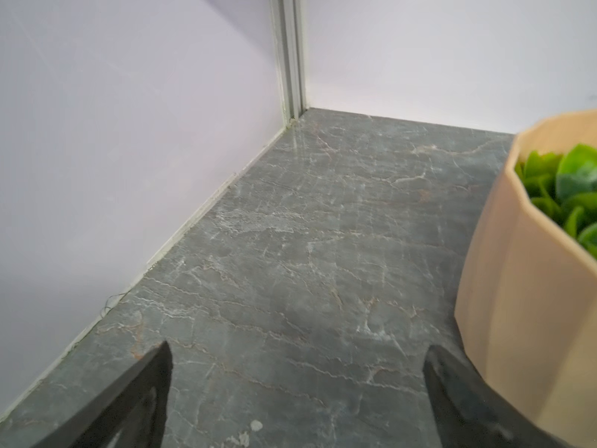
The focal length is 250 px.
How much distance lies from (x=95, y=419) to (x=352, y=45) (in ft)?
1.516

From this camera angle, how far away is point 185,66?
0.276m

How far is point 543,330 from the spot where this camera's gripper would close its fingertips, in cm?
9.9

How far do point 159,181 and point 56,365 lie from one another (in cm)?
17.4

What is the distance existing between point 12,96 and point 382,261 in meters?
0.304

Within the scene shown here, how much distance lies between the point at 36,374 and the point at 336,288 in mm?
258

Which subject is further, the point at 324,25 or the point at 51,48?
the point at 324,25

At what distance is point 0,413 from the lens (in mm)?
185

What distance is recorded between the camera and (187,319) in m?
0.213

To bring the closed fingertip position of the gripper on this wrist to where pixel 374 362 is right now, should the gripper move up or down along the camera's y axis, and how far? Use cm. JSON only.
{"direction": "down", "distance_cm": 4.1}

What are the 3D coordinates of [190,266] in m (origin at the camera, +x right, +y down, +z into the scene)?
(-0.109, 0.039, 0.250)

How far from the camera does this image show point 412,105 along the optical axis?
396 millimetres

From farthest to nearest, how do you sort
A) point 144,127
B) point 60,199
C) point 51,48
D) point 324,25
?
point 324,25 → point 144,127 → point 60,199 → point 51,48

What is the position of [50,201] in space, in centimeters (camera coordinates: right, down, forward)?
(-20.1, -1.7, 19.8)

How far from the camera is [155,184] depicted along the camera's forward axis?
0.883 ft

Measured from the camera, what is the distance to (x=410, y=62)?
0.365 m

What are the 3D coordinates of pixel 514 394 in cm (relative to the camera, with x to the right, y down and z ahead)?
(11.5, 8.5, 13.9)

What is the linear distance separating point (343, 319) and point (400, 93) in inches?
13.68

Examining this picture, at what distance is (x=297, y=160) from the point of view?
35.1 cm

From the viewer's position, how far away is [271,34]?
392 millimetres

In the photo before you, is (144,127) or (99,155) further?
(144,127)

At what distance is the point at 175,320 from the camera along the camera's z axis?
213 millimetres

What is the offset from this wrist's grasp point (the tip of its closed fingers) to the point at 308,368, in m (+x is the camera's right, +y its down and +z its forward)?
(0.010, 0.046, 0.086)

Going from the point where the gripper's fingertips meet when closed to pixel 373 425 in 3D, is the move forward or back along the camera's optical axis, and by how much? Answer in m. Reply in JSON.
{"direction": "forward", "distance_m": 0.062}

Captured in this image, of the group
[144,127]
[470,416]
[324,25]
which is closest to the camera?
[470,416]

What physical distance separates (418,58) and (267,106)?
0.232 meters

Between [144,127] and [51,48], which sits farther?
[144,127]
